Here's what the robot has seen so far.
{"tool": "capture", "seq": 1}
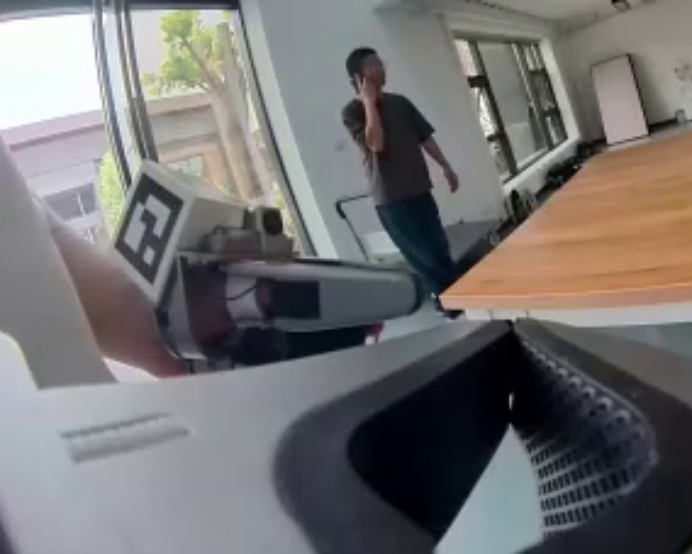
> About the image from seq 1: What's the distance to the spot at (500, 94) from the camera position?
4.24 m.
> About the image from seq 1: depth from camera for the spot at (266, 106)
2.64 m.
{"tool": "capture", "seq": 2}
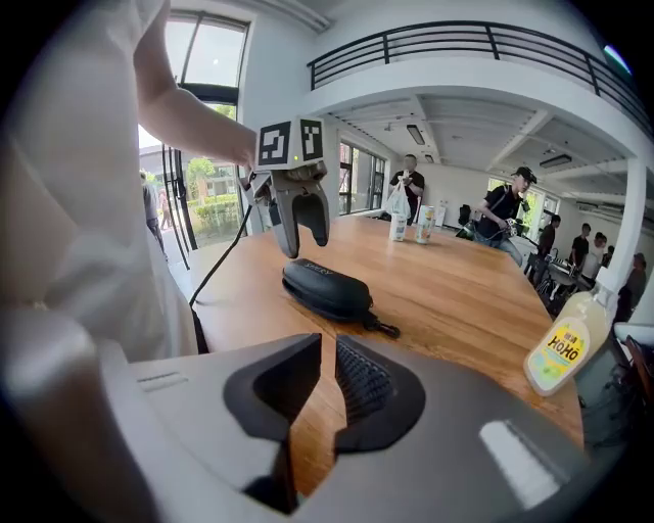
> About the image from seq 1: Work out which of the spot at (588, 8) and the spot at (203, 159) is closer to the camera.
The spot at (203, 159).
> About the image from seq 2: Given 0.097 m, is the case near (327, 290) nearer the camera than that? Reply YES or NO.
NO.
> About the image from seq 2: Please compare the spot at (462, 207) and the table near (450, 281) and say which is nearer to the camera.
The table near (450, 281).
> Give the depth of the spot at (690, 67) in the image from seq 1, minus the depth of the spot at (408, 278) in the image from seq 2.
2.93 m.
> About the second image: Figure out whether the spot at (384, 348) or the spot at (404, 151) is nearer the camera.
The spot at (384, 348).
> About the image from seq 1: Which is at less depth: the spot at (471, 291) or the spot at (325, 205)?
The spot at (471, 291).
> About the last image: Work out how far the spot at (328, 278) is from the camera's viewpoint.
0.23 m.
